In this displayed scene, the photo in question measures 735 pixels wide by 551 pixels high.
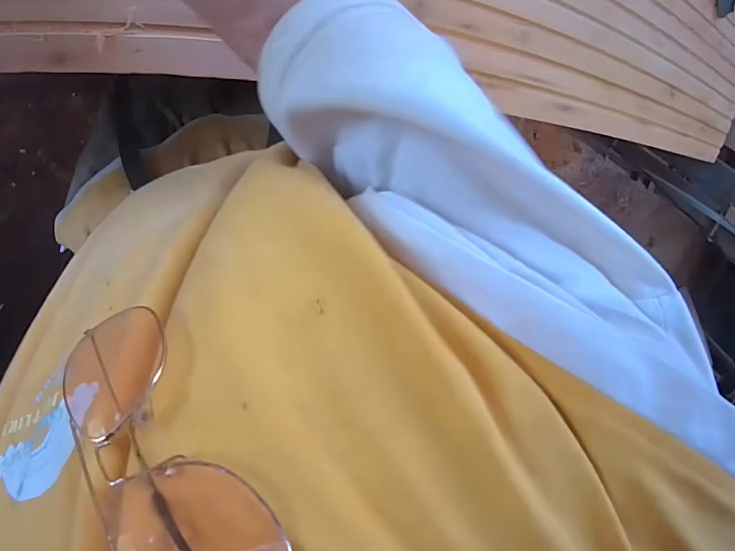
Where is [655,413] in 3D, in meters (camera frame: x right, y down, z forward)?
(0.088, 0.043, 0.125)

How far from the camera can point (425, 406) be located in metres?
0.141

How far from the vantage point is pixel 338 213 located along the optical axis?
0.636 ft

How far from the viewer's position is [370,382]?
148 millimetres

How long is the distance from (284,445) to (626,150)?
5.472ft

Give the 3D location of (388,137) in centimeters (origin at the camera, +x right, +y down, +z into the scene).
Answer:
(1.1, -6.6, 23.3)

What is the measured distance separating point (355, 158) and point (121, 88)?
51.2 centimetres

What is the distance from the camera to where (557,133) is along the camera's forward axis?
1814 millimetres

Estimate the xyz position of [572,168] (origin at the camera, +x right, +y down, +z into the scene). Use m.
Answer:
(0.863, -0.412, 1.879)

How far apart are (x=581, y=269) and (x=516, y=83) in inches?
14.58

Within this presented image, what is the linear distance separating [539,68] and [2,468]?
1.872ft

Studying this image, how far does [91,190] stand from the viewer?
46.4cm

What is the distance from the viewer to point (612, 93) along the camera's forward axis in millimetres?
565

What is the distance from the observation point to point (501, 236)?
0.191 metres

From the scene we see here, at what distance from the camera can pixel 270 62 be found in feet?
0.768

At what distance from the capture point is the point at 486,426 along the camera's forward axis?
136 millimetres
